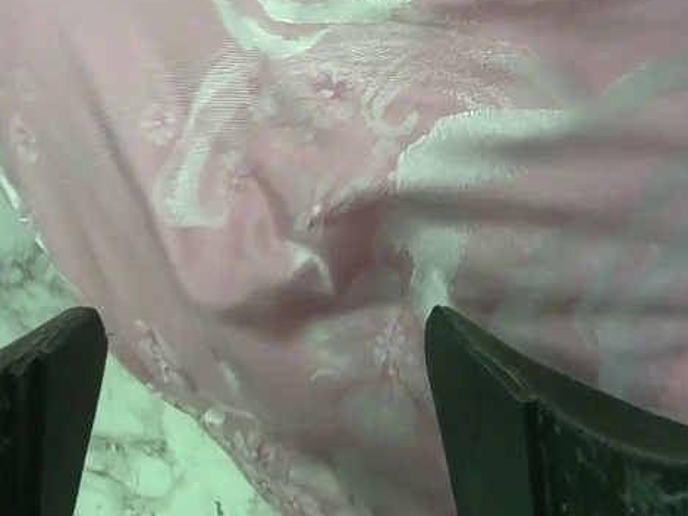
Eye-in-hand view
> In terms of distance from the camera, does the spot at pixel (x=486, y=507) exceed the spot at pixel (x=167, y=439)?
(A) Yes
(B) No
B
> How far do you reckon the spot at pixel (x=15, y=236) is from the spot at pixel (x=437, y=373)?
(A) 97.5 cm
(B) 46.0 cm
B
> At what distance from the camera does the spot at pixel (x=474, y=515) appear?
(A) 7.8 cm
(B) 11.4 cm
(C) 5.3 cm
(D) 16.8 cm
B
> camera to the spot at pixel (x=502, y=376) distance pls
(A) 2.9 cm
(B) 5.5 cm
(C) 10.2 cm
C
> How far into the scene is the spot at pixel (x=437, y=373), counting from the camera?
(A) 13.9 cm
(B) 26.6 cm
A
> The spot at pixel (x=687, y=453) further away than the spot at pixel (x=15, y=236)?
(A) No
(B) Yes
A
